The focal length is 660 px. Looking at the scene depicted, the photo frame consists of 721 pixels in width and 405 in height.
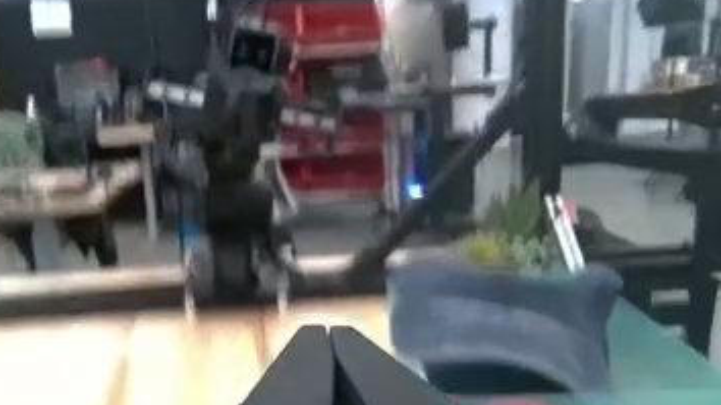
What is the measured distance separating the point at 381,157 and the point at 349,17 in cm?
98.7

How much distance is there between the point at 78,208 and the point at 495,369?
1.814m

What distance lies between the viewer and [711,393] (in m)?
0.424

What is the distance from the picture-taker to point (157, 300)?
0.769 meters

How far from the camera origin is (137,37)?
15.340 feet

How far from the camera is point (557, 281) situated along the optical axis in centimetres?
53.5

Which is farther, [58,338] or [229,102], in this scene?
[58,338]

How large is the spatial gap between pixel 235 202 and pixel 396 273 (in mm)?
249

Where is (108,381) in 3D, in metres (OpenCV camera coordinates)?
(-0.230, 0.164, 0.569)

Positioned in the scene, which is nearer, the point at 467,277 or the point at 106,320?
the point at 467,277

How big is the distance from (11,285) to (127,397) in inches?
15.61

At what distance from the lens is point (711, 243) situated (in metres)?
0.810

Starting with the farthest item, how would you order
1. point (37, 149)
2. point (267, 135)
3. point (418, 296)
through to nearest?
point (37, 149), point (267, 135), point (418, 296)

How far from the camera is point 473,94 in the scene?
447.9 cm

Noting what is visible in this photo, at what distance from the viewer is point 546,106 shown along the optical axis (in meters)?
0.732

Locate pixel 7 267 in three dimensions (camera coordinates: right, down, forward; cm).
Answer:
(-183.0, 33.3, 318.8)

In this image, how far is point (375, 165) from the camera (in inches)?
179.74

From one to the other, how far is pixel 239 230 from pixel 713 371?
48.2cm

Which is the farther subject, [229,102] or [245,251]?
[245,251]

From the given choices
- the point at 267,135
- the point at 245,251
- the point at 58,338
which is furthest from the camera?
the point at 245,251

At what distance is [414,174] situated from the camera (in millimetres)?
4492

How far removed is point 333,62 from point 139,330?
3.993 metres

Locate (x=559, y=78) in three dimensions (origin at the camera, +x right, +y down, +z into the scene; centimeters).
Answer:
(20.3, -12.8, 73.0)
